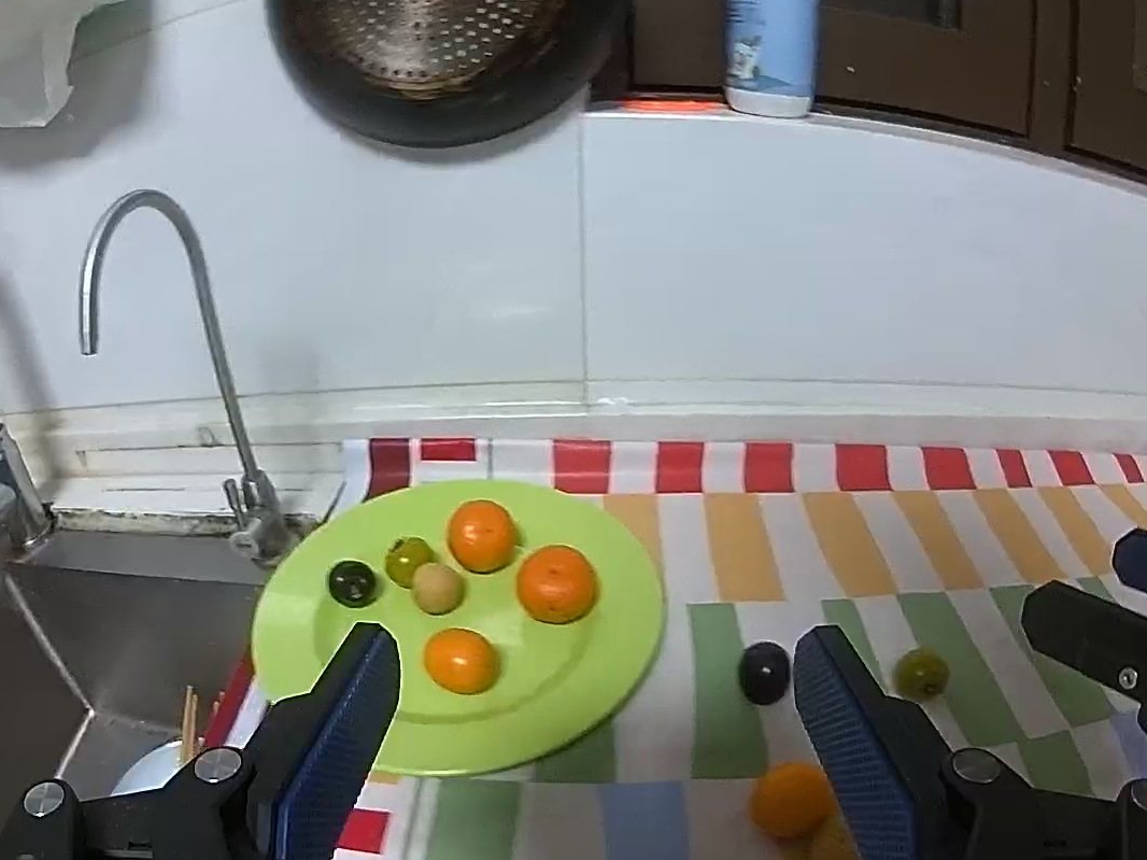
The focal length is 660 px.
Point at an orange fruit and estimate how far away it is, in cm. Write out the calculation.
Pixel: (558, 583)
Edge pixels: (517, 584), (597, 584)
Size in pixels = 597 − 517 = 80 px
Real size ≈ 4.1 cm
Distance from the camera = focal length × real size ÷ size in pixels = 660 × 4.1 ÷ 80 = 33.8 cm
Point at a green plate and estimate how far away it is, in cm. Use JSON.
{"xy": [564, 680], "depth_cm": 30.2}
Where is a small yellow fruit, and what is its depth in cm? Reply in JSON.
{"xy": [833, 855], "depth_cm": 21.0}
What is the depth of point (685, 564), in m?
0.39
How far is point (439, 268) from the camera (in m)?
0.42
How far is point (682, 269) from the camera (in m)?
0.42
